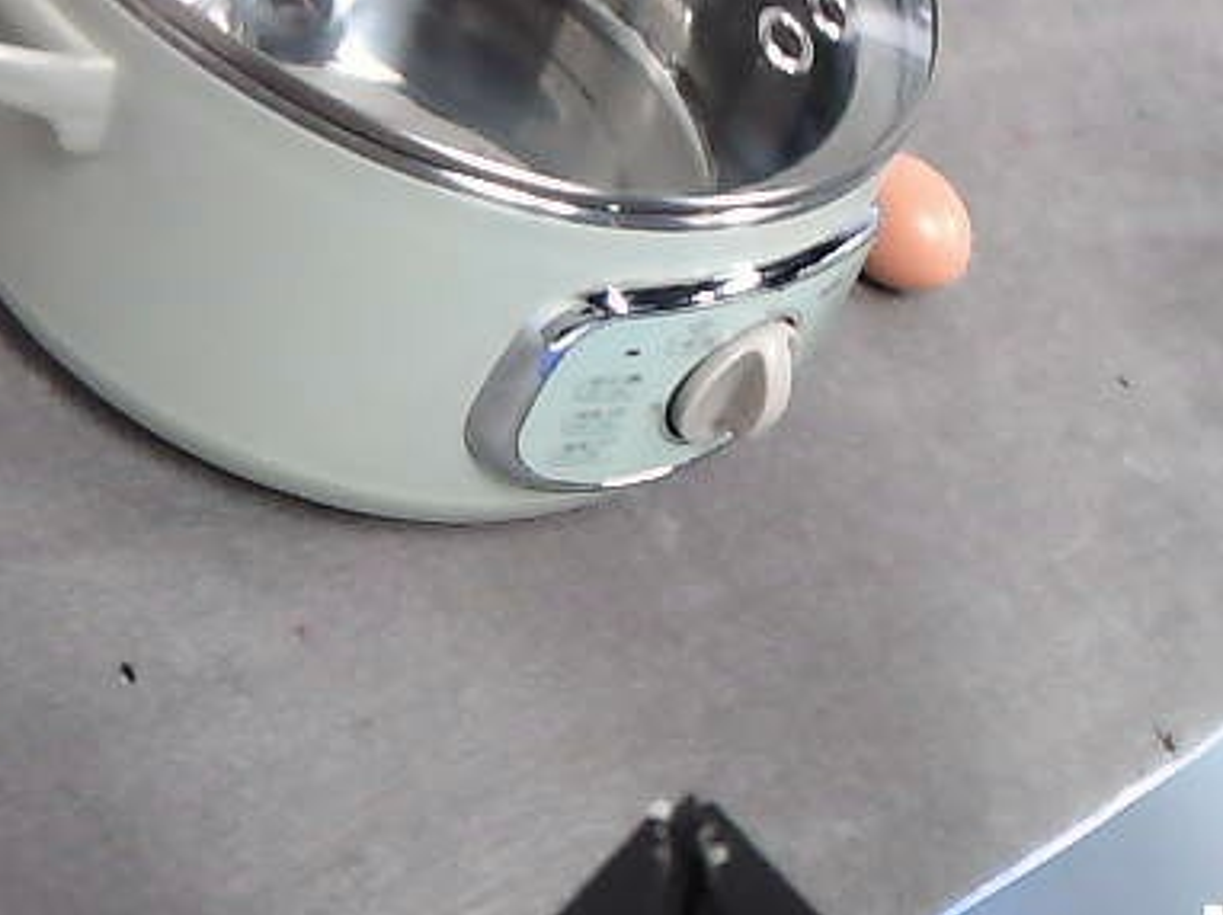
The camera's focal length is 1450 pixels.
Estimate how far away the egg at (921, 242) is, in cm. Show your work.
Actual span ≈ 4.5 cm
Opposite edges: (912, 289), (935, 170)
Apparent span = √((935 − 912)² + (289 − 170)²) = 121 px
Depth = focal length × actual span / apparent span = 1450 × 4.5 / 121 = 53.9 cm
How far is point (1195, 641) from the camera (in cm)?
51.1
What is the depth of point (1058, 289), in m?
0.591
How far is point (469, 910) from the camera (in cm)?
35.3
